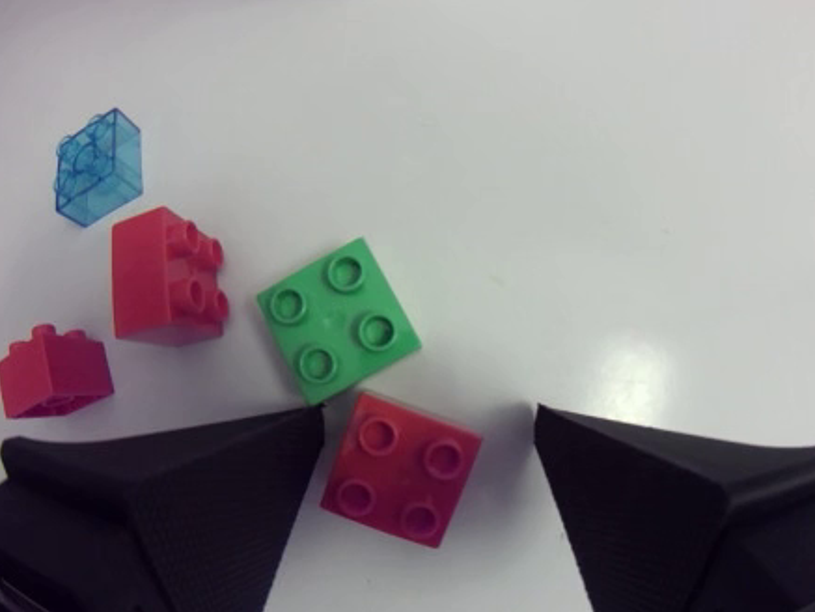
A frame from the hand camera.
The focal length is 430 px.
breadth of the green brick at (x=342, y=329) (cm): 3.1
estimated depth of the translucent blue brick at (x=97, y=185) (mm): 106
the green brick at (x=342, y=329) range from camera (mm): 100
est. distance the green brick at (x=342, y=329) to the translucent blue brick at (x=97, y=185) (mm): 103
